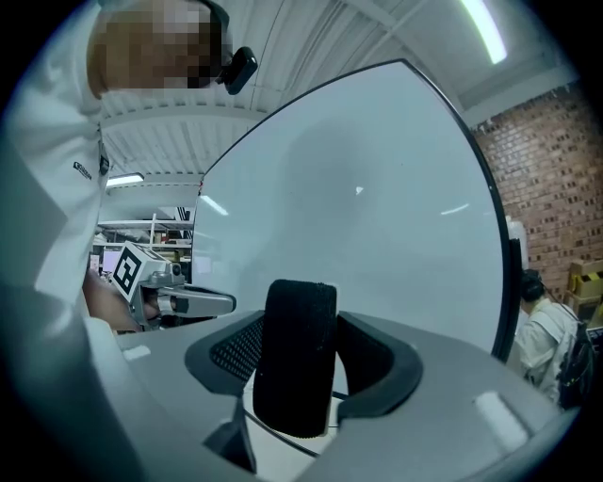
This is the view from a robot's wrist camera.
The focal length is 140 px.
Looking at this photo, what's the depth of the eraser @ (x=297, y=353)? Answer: about 8.7 cm
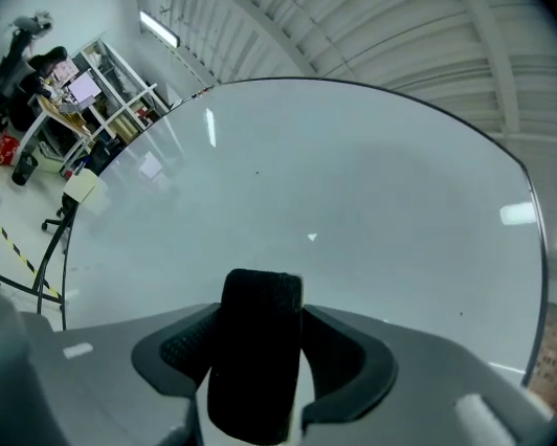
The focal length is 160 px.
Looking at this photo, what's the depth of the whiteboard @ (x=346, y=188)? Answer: about 17.0 cm
